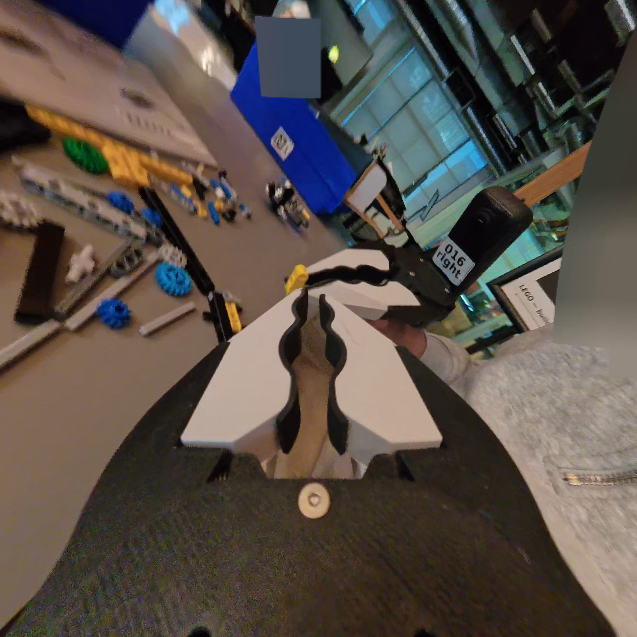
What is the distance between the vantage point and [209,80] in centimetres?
45.7

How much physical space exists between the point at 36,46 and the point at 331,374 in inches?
12.71

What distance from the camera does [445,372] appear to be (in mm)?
322

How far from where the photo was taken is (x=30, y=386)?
0.319 feet

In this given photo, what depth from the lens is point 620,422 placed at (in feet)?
0.56

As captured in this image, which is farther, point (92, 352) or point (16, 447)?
point (92, 352)

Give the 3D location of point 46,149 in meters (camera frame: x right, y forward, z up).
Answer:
(-0.154, 0.152, 0.096)

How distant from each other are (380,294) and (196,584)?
0.586 feet

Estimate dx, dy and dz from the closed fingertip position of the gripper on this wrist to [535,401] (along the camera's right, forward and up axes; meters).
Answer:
(0.172, 0.059, -0.080)

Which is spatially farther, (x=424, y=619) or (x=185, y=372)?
(x=185, y=372)

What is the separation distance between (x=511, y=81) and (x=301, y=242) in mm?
5323

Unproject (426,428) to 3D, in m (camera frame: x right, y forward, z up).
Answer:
(0.027, 0.068, -0.028)

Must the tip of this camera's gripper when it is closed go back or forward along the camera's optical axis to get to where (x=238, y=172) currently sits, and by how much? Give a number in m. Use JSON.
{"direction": "forward", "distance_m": 0.193}

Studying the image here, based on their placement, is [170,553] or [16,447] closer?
[170,553]

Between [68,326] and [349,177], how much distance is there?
470 millimetres

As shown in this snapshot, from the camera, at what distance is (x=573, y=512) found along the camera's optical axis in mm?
147

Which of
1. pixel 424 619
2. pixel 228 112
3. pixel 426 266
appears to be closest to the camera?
pixel 424 619

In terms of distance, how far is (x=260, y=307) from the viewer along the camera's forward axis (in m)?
0.23

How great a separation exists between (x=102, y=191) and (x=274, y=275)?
5.84 inches

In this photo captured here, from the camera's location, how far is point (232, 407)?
7.2 cm

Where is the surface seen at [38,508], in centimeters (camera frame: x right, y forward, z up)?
(-8.8, 8.4, -6.0)

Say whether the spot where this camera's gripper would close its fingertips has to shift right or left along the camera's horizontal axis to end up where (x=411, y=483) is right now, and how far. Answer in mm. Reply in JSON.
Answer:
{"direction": "right", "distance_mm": 18}

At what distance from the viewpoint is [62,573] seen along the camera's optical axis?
0.04 metres

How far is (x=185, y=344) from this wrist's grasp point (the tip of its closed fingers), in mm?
83

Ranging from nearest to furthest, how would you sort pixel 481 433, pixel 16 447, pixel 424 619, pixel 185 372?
pixel 424 619
pixel 481 433
pixel 16 447
pixel 185 372

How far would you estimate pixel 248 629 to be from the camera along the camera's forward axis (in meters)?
0.04

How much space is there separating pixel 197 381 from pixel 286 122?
0.54 metres
